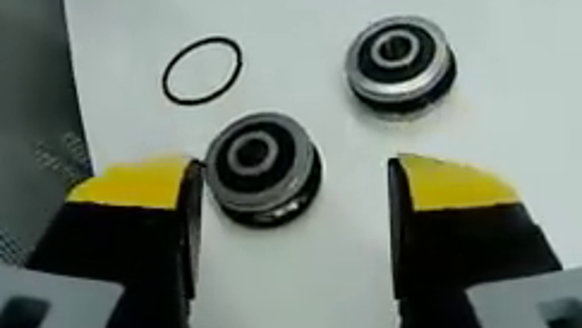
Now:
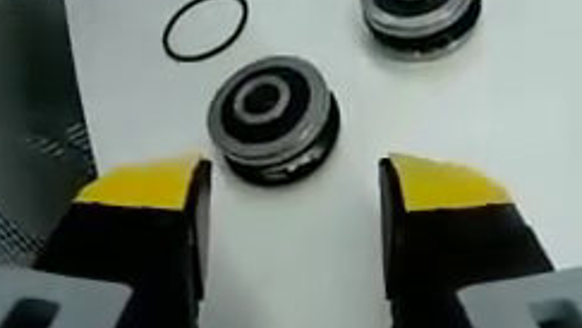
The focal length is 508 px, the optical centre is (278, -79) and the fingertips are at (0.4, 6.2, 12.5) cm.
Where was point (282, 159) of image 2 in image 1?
[269, 207]
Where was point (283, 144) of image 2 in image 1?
[271, 194]
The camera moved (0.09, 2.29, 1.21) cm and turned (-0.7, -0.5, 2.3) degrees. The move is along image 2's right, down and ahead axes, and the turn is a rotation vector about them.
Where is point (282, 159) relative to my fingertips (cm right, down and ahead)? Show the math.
In image 1: (269, 207)
Lens distortion: too large to triangulate
Estimated depth: about 14.1 cm
Right of the camera: about 0.1 cm
Down from the camera: about 7.2 cm
From the fingertips = (right, down, depth) - fingertips = (0.1, 7.2, 14.1) - (0.4, 6.2, 12.5) = (-0.3, 1.0, 1.6) cm
Between the fingers? no
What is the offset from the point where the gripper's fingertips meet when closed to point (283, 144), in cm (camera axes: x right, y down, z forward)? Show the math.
In image 1: (271, 194)
Lens distortion: too large to triangulate
Estimated depth: about 14.2 cm
Right of the camera: about 0.1 cm
Down from the camera: about 6.7 cm
From the fingertips = (right, down, depth) - fingertips = (0.1, 6.7, 14.2) - (0.4, 6.2, 12.5) = (-0.3, 0.5, 1.7) cm
Between the fingers? no
